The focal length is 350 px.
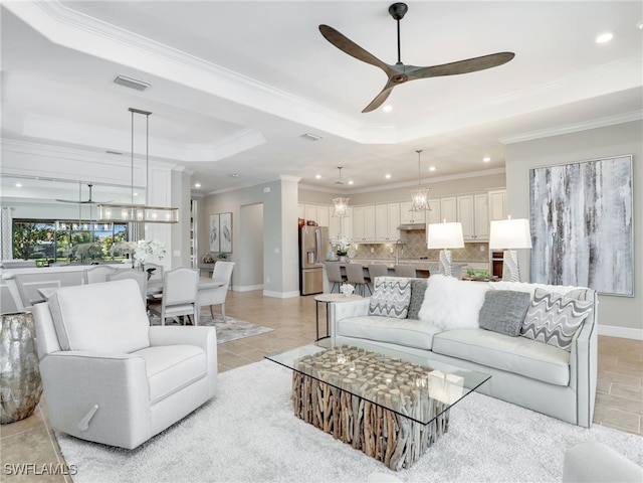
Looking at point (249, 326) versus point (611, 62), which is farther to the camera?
point (249, 326)

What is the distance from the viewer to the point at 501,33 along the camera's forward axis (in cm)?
303

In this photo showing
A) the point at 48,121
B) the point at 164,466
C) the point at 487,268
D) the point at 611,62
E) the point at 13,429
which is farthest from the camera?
the point at 487,268

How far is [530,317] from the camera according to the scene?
9.17 ft

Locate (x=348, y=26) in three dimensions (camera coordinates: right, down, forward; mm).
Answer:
(221, -1784, 2906)

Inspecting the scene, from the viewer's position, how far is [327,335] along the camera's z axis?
178 inches

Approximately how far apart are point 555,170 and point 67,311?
5.54 m

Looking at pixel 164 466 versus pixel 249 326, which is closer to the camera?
pixel 164 466

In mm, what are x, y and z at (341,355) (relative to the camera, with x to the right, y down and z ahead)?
(138, 801, 2455)

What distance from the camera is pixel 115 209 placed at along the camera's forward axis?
15.4ft

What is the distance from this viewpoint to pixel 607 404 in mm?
2570

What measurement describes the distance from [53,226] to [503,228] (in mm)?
6065

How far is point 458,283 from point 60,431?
3.26 m

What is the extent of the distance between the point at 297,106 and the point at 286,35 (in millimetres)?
1350

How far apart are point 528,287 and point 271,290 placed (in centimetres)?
594

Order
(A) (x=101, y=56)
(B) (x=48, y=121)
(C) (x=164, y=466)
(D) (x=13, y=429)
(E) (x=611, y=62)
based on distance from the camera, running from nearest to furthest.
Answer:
(C) (x=164, y=466) < (D) (x=13, y=429) < (A) (x=101, y=56) < (E) (x=611, y=62) < (B) (x=48, y=121)

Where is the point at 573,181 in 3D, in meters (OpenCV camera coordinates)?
(3.29, -0.78, 4.57)

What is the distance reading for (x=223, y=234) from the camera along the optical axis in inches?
372

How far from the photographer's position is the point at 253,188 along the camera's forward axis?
8484 mm

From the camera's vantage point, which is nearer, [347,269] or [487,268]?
[347,269]

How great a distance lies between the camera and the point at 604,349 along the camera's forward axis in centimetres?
386

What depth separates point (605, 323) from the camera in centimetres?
445

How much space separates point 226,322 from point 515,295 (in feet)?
13.2
